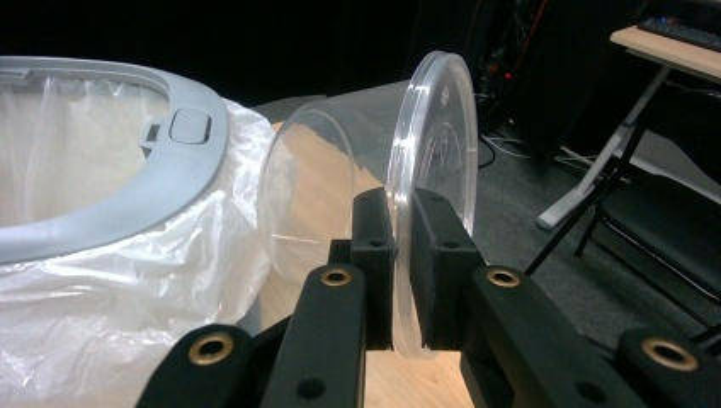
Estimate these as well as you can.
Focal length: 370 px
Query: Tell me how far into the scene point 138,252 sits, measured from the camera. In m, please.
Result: 0.17
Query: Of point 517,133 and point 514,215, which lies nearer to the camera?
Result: point 514,215
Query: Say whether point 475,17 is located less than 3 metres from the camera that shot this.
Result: Yes
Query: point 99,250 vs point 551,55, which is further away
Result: point 551,55
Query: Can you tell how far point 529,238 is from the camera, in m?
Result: 1.45
